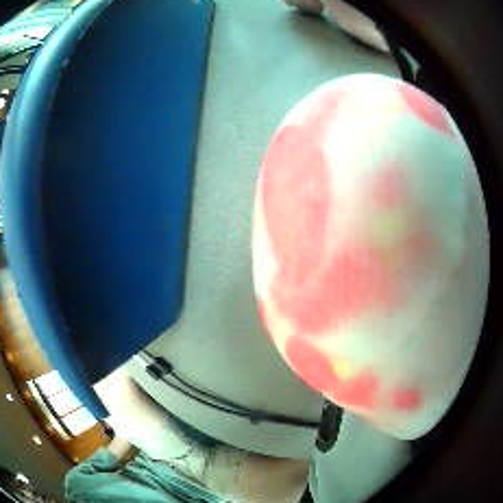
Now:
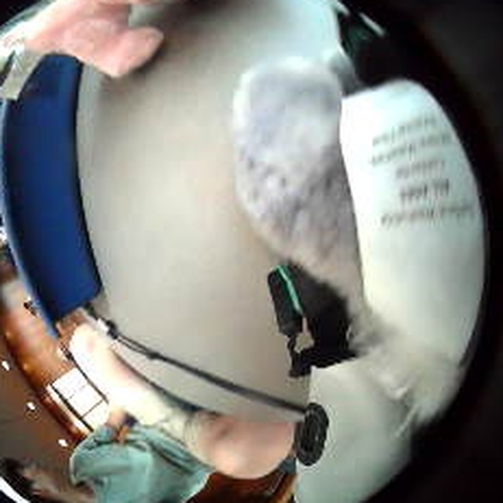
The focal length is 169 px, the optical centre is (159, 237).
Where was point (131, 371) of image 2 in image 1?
[151, 402]
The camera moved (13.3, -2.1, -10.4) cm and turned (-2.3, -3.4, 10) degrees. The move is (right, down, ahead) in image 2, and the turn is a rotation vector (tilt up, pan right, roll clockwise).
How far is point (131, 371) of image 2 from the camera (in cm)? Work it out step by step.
In image 1: (151, 402)
Lens distortion: too large to triangulate
Estimated depth: about 36.6 cm
